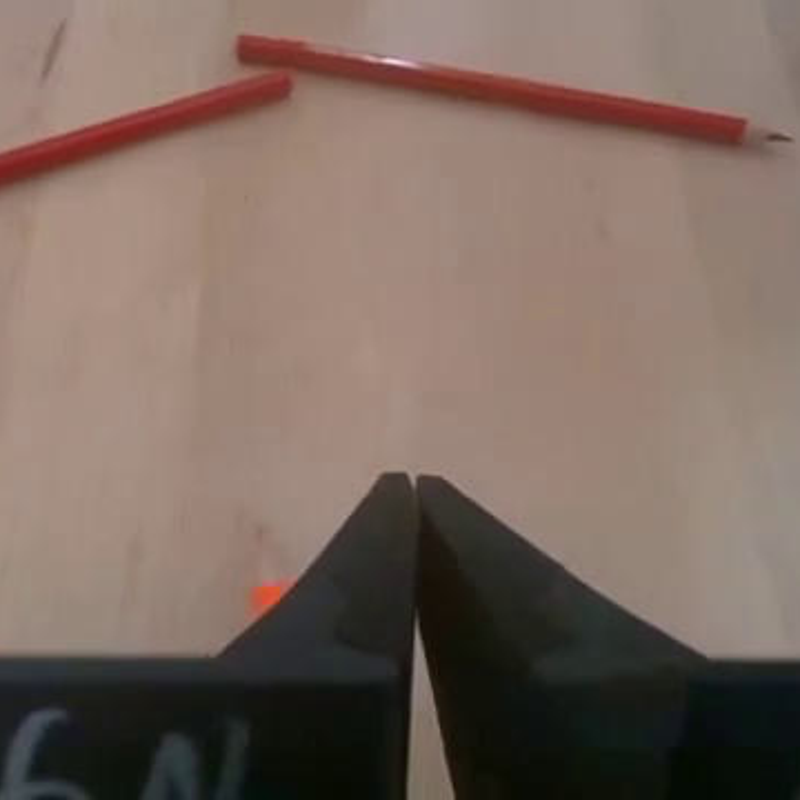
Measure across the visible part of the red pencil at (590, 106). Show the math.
True size ≈ 17.6 cm
Endpoints: (239, 46), (787, 140)
Apparent size = √((787 - 239)² + (140 - 46)²) = 556 px
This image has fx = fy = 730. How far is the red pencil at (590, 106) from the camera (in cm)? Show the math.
Distance = focal length · true size / apparent size = 730 · 17.6 / 556 = 23.1 cm
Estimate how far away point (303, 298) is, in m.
0.196
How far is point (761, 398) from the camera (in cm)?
19.3
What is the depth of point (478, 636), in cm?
7.4
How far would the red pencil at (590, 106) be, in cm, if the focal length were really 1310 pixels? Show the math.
Distance = focal length · true size / apparent size = 1310 · 17.6 / 556 = 41.5 cm
